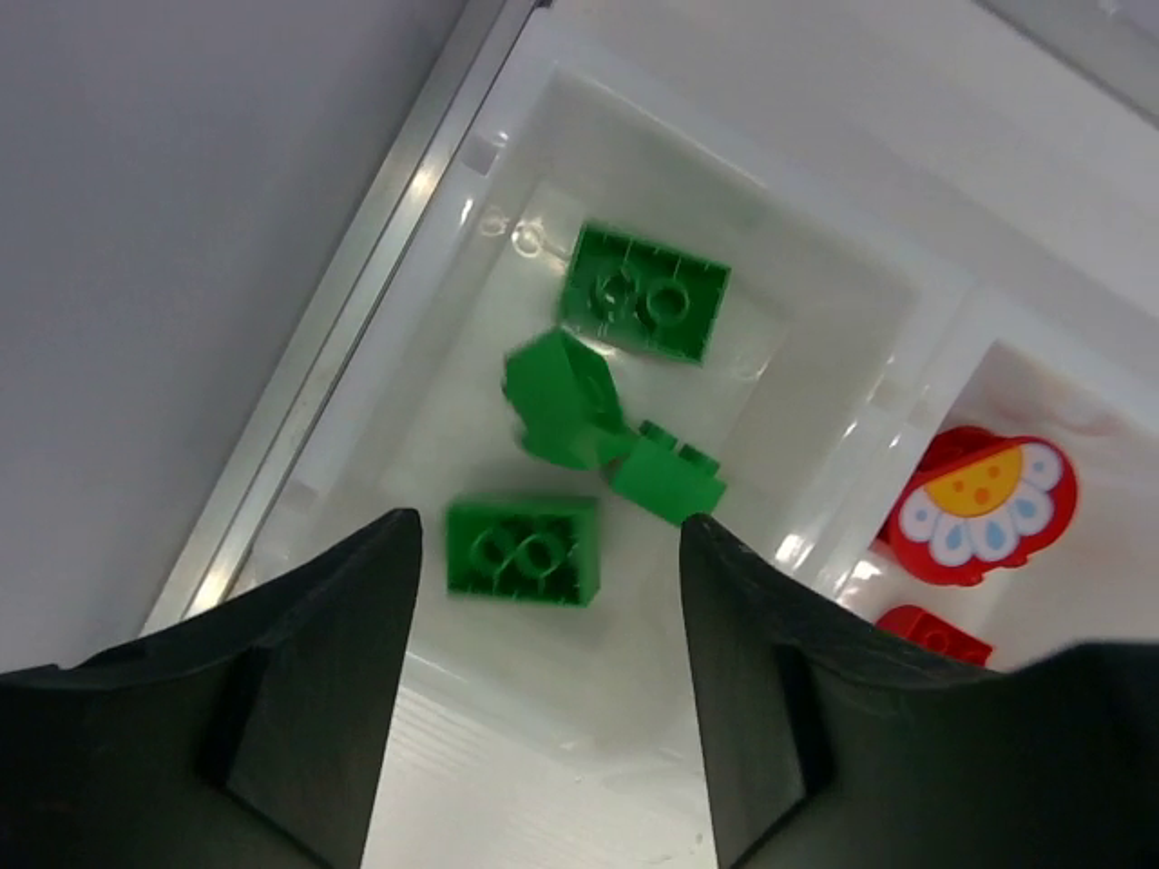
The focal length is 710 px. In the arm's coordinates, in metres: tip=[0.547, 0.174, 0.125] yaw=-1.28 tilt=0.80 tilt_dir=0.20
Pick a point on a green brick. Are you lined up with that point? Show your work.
Green brick: at (529, 547)
Where the gripper would land if it went straight down: (530, 472)
Offset right in the picture ≈ -0.002 m
Offset up in the picture ≈ -0.020 m
Picture right, in the arm's axes = (cos(yaw), sin(yaw)) = (cos(-1.28), sin(-1.28)) = (0.287, -0.958)
Picture up, in the arm's axes = (-sin(yaw), cos(yaw)) = (0.958, 0.287)
Move = offset right × picture right + offset up × picture up = -0.002 × (0.287, -0.958) + (-0.020) × (0.958, 0.287) = (-0.020, -0.004) m
New position = tip + move = (0.547, 0.174) + (-0.020, -0.004) = (0.527, 0.170) m
Distance to move = √((-0.020)² + (-0.004)²) = 0.02040 m
Lined up (within 0.02 m)? 0.02040 ≥ 0.02, so no
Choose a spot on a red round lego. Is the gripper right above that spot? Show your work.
Red round lego: at (987, 498)
Where the gripper would land if it went straight down: (530, 472)
Offset right in the picture ≈ 0.140 m
Offset up in the picture ≈ -0.004 m
Picture right, in the arm's axes = (cos(yaw), sin(yaw)) = (cos(-1.28), sin(-1.28)) = (0.287, -0.958)
Picture up, in the arm's axes = (-sin(yaw), cos(yaw)) = (0.958, 0.287)
Move = offset right × picture right + offset up × picture up = 0.140 × (0.287, -0.958) + (-0.004) × (0.958, 0.287) = (0.036, -0.135) m
New position = tip + move = (0.547, 0.174) + (0.036, -0.135) = (0.583, 0.039) m
Distance to move = √(0.036² + (-0.135)²) = 0.140 m
Lined up (within 0.02 m)? 0.140 ≥ 0.02, so no
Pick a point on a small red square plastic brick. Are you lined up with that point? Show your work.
Small red square plastic brick: at (911, 623)
Where the gripper would land if it went straight down: (530, 472)
Offset right in the picture ≈ 0.131 m
Offset up in the picture ≈ -0.052 m
Picture right, in the arm's axes = (cos(yaw), sin(yaw)) = (cos(-1.28), sin(-1.28)) = (0.287, -0.958)
Picture up, in the arm's axes = (-sin(yaw), cos(yaw)) = (0.958, 0.287)
Move = offset right × picture right + offset up × picture up = 0.131 × (0.287, -0.958) + (-0.052) × (0.958, 0.287) = (-0.012, -0.140) m
New position = tip + move = (0.547, 0.174) + (-0.012, -0.140) = (0.535, 0.034) m
Distance to move = √((-0.012)² + (-0.140)²) = 0.141 m
Lined up (within 0.02 m)? 0.141 ≥ 0.02, so no
